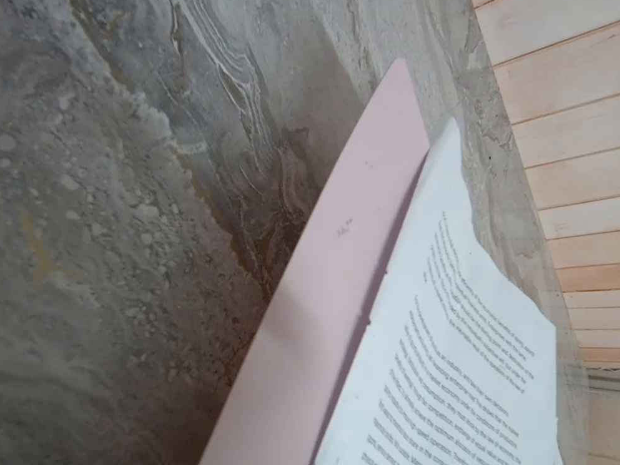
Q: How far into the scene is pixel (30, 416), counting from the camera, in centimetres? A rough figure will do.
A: 9 centimetres
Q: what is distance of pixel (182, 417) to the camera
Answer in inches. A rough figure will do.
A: 5 inches
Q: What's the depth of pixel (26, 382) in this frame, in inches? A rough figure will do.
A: 3 inches
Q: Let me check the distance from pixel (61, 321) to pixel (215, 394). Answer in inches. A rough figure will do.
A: 2 inches
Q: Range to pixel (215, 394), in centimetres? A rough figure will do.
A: 13 centimetres
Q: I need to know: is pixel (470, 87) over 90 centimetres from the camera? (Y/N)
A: N
